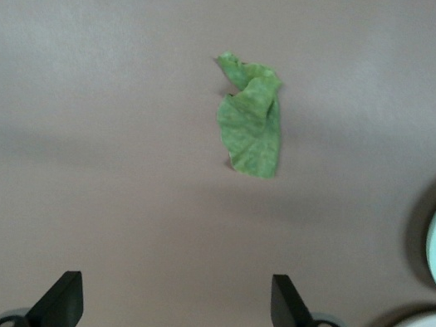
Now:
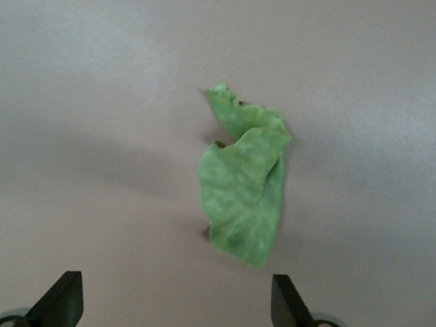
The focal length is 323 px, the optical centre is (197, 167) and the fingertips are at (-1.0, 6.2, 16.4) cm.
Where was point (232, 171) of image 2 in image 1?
[242, 113]
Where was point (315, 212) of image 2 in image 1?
[304, 135]
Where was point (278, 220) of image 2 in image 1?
[279, 143]
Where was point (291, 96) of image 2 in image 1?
[277, 54]
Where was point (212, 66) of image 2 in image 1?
[218, 40]
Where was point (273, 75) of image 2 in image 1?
[263, 41]
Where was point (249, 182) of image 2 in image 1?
[255, 119]
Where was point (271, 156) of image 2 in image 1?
[269, 96]
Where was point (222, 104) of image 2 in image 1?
[229, 66]
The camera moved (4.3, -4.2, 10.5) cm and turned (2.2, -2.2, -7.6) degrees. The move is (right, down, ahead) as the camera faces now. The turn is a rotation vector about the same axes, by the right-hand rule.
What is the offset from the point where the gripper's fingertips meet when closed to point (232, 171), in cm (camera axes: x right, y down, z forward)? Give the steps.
Same point in image 1: (242, 113)
Lens distortion: small
Without the rotation = (242, 113) rotated by (-2.2, 2.2, 7.6) degrees = (260, 133)
Shift in y = 133 - 171 = -38 px
Pixels from centre = 133 - 167 = -34 px
Depth = (focal length * move down - pixels from centre * move ahead) / shift = (323 * (-4.2) - (-34) * 10.5) / (-38) = (-1356.6 - (-357)) / (-38) = -999.6 / (-38) = 26.3 cm
Right of the camera = (x - centre x) * depth / focal length = (232 - 197) * 26.3 / 323 = 2.8 cm
Down from the camera = (y - centre y) * depth / focal length = (171 - 167) * 26.3 / 323 = 0.3 cm
Offset = (right, down, depth) - fingertips = (2.8, 0.3, 26.3) - (-1.0, 6.2, 16.4) = (3.8, -5.9, 9.9) cm
If I closed now, would that point be between the fingertips? no
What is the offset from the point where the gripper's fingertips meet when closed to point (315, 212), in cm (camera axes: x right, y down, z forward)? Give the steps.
Same point in image 1: (304, 135)
Lens distortion: small
Without the rotation = (304, 135) rotated by (-2.2, 2.2, 7.6) degrees = (320, 162)
Shift in y = 162 - 212 = -50 px
Pixels from centre = 162 - 167 = -5 px
Depth = (focal length * move down - pixels from centre * move ahead) / shift = (323 * (-4.2) - (-5) * 10.5) / (-50) = (-1356.6 - (-52.5)) / (-50) = -1304.1 / (-50) = 26.1 cm
Right of the camera = (x - centre x) * depth / focal length = (315 - 197) * 26.1 / 323 = 9.5 cm
Down from the camera = (y - centre y) * depth / focal length = (212 - 167) * 26.1 / 323 = 3.6 cm
Offset = (right, down, depth) - fingertips = (9.5, 3.6, 26.1) - (-1.0, 6.2, 16.4) = (10.5, -2.6, 9.7) cm
If I closed now, would that point be between the fingertips? no
